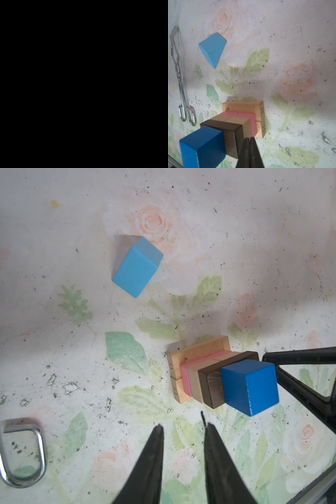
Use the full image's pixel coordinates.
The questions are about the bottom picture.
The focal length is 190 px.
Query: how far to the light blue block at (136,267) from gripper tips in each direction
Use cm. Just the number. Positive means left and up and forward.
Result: (+4.2, +5.8, +11.9)
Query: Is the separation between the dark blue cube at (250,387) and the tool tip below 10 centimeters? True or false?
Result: true
